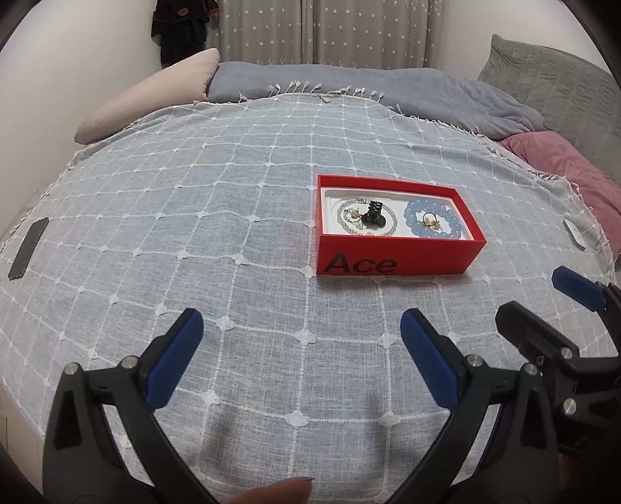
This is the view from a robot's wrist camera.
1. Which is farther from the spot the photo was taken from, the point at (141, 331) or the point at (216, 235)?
The point at (216, 235).
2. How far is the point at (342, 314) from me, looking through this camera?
208 mm.
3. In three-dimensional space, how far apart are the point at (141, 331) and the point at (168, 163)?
349 mm.
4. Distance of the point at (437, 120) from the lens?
635 mm.
